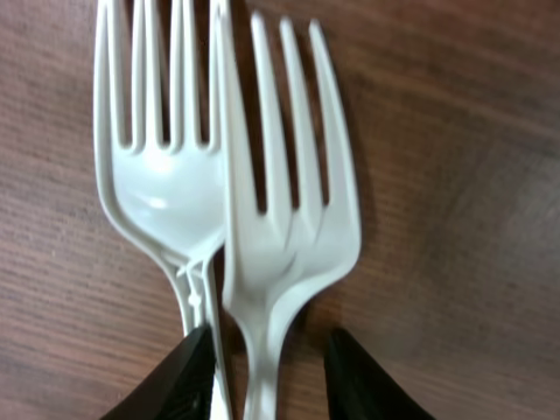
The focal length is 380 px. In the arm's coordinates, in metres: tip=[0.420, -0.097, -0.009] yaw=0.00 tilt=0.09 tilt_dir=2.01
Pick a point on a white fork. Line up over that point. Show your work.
White fork: pixel (292, 246)
Where the gripper would land: (269, 344)
Gap right in the image ≈ 0.005 m
Gap up in the image ≈ 0.028 m
Image right, in the arm's axes = (cos(yaw), sin(yaw)) = (cos(0.00), sin(0.00)) = (1.000, 0.000)
Image up, in the arm's axes = (-sin(yaw), cos(yaw)) = (0.000, 1.000)
Move = gap right * image right + gap up * image up = 0.005 * (1.000, 0.000) + 0.028 * (0.000, 1.000) = (0.005, 0.028) m
Target = tip + move = (0.420, -0.097) + (0.005, 0.028) = (0.425, -0.069) m
Length of the move = sqrt(0.005^2 + 0.028^2) = 0.028 m
Lined up before moving (within 0.02 m)? 0.028 >= 0.02, so no
